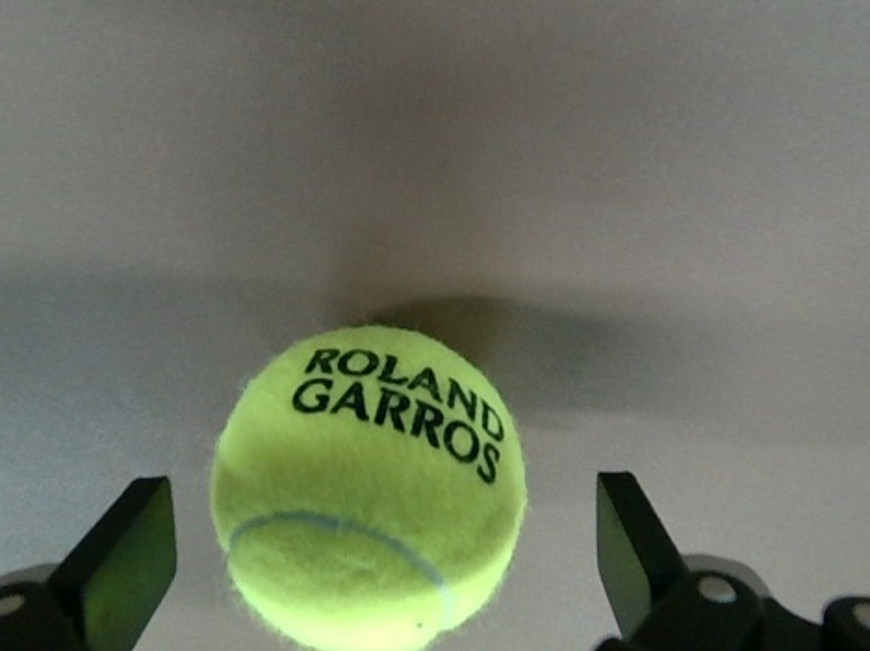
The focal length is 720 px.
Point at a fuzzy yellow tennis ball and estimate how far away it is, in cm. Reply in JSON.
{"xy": [368, 486], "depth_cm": 12.7}
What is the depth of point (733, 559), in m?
0.20
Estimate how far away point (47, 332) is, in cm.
18.9
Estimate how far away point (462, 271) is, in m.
0.17
